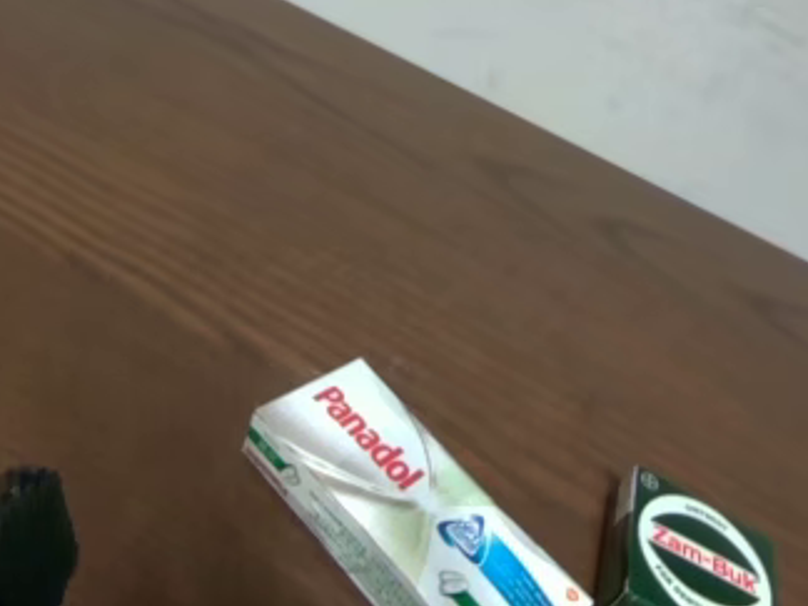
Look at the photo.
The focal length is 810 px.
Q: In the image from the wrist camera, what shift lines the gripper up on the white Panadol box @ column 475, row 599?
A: 1.3 centimeters to the right and 14.0 centimeters down.
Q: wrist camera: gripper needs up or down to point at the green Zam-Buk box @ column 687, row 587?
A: Looks like down.
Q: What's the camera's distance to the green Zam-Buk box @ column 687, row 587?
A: About 28.6 centimeters from the camera.
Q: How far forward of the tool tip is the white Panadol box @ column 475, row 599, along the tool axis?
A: That'd be 9.9 centimeters.
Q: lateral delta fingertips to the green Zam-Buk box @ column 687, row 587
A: Just about 9.0 centimeters to the right.
